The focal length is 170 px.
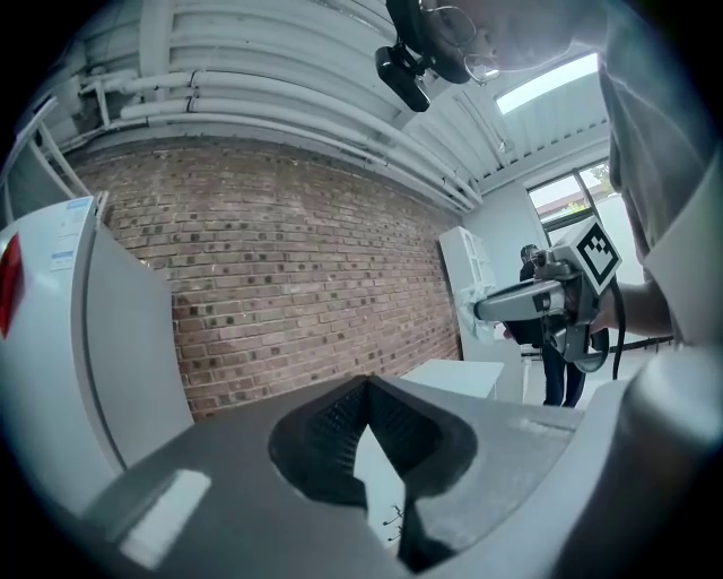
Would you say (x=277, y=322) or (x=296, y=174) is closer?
(x=277, y=322)

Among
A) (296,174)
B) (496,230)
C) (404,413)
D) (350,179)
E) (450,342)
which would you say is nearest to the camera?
(404,413)

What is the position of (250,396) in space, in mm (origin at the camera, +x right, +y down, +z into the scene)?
(-517, 478, 617)

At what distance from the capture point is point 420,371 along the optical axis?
1152mm

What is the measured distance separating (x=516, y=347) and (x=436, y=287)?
922 mm

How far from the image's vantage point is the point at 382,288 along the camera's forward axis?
1184 millimetres

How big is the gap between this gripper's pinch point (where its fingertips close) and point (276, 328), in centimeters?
78.4

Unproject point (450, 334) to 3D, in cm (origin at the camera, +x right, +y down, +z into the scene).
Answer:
(87.7, 43.3, 159.4)

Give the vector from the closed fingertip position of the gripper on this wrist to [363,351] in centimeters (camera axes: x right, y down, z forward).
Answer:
(-1.2, 31.1, 89.4)

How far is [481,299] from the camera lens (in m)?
0.176

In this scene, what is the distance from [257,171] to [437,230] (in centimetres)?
187.1

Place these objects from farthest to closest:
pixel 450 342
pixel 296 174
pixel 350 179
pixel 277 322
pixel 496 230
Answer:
pixel 496 230
pixel 450 342
pixel 350 179
pixel 296 174
pixel 277 322

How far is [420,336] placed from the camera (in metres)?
1.327

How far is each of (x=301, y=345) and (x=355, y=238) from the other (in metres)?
0.764

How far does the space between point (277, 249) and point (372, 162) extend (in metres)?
1.210

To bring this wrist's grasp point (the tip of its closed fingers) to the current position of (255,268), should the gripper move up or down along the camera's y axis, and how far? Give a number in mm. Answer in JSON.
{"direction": "up", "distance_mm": 166}

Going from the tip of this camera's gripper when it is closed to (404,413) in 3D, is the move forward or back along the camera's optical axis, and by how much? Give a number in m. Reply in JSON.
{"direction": "back", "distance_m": 0.039}

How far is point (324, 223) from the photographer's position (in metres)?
1.020

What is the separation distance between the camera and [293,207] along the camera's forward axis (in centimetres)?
91.3

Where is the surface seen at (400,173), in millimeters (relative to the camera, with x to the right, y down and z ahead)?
(359, -1160, 1454)

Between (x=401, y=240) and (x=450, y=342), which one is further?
(x=450, y=342)

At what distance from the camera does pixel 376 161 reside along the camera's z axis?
1253 mm

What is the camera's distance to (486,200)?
2180 mm

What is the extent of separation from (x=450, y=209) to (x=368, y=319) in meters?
2.325

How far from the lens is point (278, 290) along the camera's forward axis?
79.6cm

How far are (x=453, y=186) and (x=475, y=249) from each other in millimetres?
871

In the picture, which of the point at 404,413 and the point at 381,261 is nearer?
the point at 404,413
